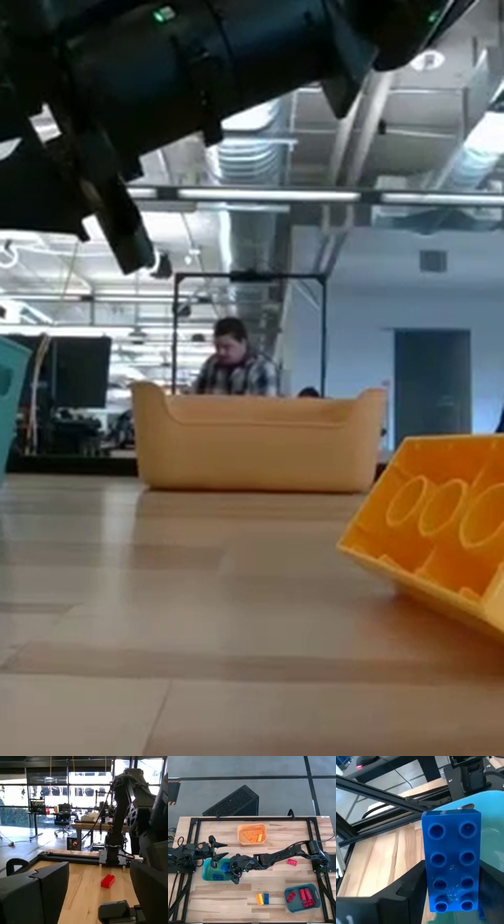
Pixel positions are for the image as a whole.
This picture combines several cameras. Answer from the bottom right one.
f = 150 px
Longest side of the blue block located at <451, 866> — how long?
Approximately 6 cm.
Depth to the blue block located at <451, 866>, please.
The camera is 9 cm from the blue block located at <451, 866>.
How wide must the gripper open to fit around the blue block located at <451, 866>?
Something like 3 cm.
